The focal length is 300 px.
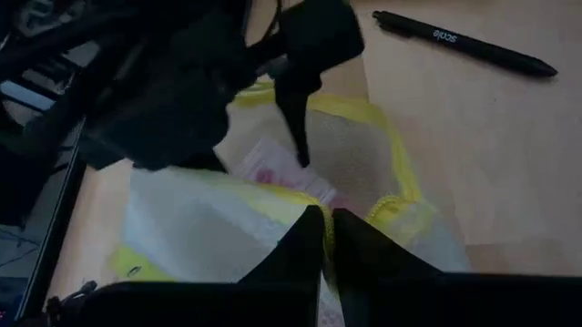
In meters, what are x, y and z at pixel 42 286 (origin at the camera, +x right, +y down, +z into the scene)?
(-0.353, 0.175, 0.414)

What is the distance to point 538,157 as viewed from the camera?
0.556 ft

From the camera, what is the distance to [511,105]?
18.7 centimetres

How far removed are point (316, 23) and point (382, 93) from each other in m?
0.11

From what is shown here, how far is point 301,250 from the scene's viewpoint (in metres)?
0.07

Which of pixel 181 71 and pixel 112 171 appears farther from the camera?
pixel 112 171

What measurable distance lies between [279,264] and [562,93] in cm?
21.0

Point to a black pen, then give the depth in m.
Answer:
[464,45], 0.211 m

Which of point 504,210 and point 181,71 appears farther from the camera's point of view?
point 504,210

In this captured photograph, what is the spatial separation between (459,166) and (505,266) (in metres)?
0.06

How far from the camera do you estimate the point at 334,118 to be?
0.839ft

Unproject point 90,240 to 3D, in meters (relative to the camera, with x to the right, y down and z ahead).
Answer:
(-0.276, 0.107, 0.403)

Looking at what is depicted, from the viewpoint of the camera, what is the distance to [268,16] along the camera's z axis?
0.37 metres

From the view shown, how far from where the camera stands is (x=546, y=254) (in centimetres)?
15.3

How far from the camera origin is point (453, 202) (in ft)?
0.60

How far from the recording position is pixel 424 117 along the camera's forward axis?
214mm

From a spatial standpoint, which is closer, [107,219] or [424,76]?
[424,76]

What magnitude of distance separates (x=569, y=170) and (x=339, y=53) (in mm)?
143
